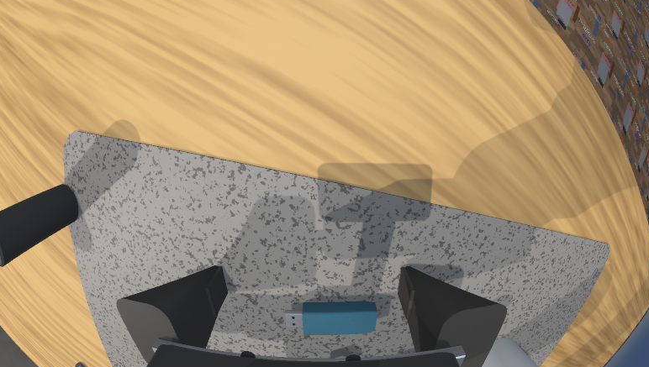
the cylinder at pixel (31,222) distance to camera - 8.2 centimeters.
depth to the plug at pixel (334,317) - 12.8 centimeters.
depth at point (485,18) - 10.1 centimeters.
